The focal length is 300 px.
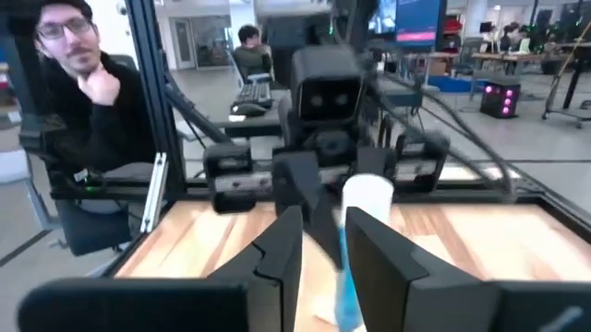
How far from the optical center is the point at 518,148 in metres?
3.127

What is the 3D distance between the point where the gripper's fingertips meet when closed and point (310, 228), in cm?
7.8

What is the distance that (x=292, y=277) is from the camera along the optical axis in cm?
7.3

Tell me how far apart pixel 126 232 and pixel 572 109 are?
5.433m

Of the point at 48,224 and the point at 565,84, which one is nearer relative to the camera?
the point at 48,224

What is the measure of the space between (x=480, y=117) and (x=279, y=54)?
4823 millimetres

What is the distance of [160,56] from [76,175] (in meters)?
0.343

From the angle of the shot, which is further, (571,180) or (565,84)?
(565,84)

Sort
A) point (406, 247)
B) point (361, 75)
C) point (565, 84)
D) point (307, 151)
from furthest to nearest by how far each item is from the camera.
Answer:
1. point (565, 84)
2. point (307, 151)
3. point (361, 75)
4. point (406, 247)

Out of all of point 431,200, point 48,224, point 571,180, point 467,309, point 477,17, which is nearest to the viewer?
point 467,309

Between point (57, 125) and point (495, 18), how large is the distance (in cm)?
571.8

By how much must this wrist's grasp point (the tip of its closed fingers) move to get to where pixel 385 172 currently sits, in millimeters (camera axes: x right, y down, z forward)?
(52, -14, 99)

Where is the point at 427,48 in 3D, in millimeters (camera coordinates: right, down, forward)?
(358, -323, 812)

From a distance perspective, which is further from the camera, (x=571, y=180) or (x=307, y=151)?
(x=571, y=180)

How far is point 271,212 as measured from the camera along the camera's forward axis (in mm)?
583

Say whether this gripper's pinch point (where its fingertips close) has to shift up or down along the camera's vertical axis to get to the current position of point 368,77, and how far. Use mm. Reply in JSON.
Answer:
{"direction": "up", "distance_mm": 82}

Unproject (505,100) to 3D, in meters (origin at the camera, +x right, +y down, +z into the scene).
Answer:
(2.925, -0.934, 4.139)

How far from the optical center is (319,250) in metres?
0.473

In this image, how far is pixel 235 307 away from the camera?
36 mm

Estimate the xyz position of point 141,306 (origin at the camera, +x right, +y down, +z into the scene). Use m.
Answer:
(-0.019, 0.017, 0.036)

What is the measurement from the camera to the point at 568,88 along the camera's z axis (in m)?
4.249

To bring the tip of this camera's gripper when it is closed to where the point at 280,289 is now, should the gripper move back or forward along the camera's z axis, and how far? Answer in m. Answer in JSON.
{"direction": "back", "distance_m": 0.051}

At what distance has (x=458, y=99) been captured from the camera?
204.15 inches

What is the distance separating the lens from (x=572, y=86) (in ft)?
13.312

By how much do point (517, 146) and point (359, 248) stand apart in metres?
3.902

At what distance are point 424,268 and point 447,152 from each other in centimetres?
19.7

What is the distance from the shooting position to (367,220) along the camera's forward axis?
91 millimetres
